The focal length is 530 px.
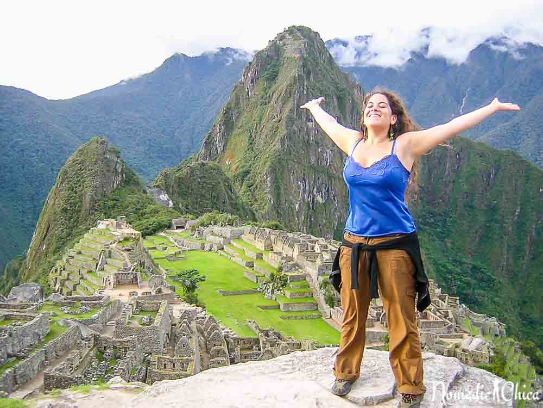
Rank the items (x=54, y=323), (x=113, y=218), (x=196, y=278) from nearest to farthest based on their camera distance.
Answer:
(x=54, y=323) < (x=196, y=278) < (x=113, y=218)

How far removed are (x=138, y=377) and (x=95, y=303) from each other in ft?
12.4

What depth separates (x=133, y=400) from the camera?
15.1 feet

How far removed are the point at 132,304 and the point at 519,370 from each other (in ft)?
43.3

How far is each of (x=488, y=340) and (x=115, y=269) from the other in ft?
51.0

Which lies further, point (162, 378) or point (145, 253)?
point (145, 253)

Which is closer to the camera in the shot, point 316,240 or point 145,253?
point 145,253

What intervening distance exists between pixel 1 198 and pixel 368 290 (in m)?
76.9

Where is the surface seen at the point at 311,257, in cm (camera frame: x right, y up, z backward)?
(237, -311, -3111)

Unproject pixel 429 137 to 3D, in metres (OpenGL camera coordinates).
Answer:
(1.30, 0.55, -4.37)

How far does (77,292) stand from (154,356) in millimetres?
12534

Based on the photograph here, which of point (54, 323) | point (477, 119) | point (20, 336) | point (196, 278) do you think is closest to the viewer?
point (477, 119)

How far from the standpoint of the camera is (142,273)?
21.0 metres

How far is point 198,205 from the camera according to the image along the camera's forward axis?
3068 inches

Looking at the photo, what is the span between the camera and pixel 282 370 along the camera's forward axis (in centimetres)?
503

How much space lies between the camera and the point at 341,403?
425cm

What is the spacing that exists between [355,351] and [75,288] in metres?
20.3

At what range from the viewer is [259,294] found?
2831cm

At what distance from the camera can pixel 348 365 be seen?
455cm

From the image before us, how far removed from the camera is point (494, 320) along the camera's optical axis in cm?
3241

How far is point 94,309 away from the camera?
39.4ft

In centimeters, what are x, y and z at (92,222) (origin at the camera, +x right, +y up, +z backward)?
(-1948, -204, -5769)
